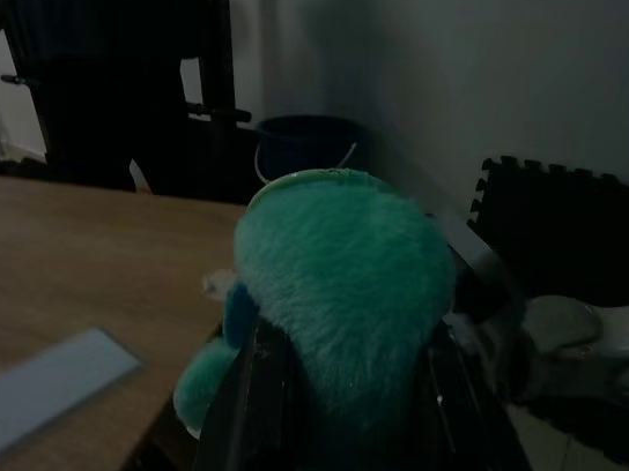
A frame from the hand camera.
Kindly provide the distance between the spot at pixel (254, 251) and the spot at pixel (361, 241). The actual distance between the spot at pixel (254, 251) and the spot at pixel (361, 241) is close to 0.021 metres.
Kindly provide the distance between the spot at pixel (451, 300) and the spot at pixel (243, 248). The actual distance between the spot at pixel (451, 300) and the spot at pixel (243, 248) is close to 0.042 metres.
Kindly provide the distance between the spot at pixel (333, 391) and the spot at pixel (295, 240). The actual distance between the spot at pixel (333, 391) and the spot at pixel (295, 240) is close to 0.028 metres.
From this vantage point, how far off is the spot at pixel (361, 241)? The spot at pixel (361, 241) sits 0.084 metres from the camera.
How far is the spot at pixel (243, 248) from me, looking through this camera? The spot at pixel (243, 248) appears at a camera distance of 0.097 metres.
How far off is the spot at pixel (333, 391) from whoever took this picture? The scene depth at the spot at pixel (333, 391) is 0.075 metres.
